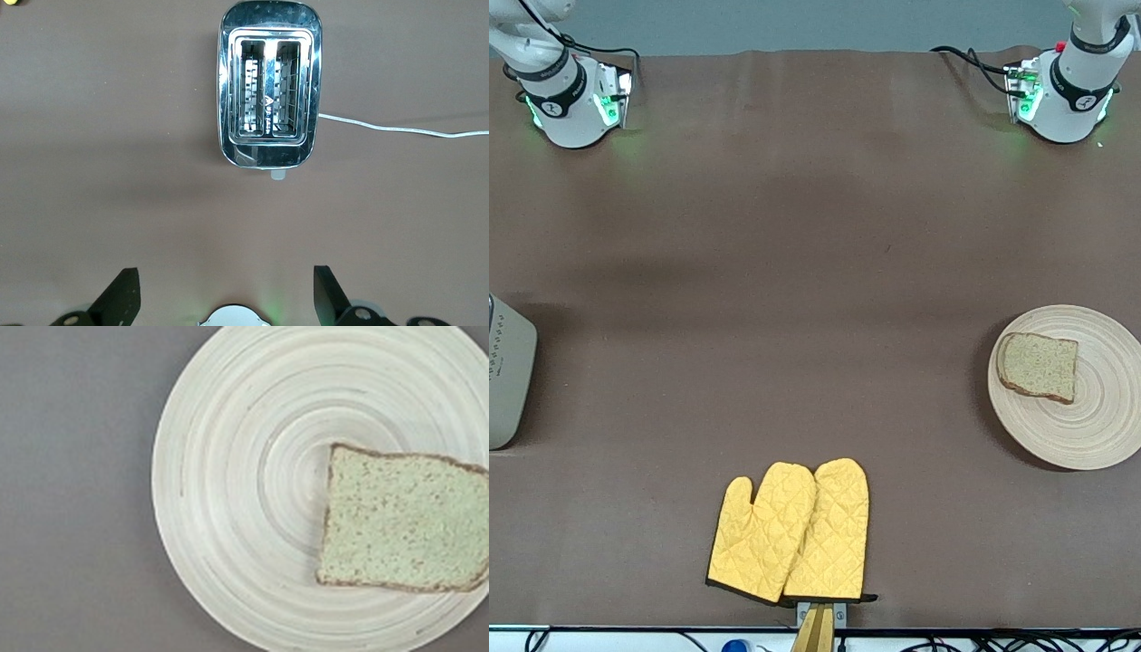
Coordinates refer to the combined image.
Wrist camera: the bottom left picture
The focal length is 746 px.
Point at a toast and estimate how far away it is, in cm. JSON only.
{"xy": [411, 520], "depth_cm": 60.2}
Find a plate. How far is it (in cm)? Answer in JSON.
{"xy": [248, 491], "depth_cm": 63.3}
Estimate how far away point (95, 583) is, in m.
0.666
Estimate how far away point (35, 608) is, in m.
0.671
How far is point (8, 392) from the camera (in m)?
0.637
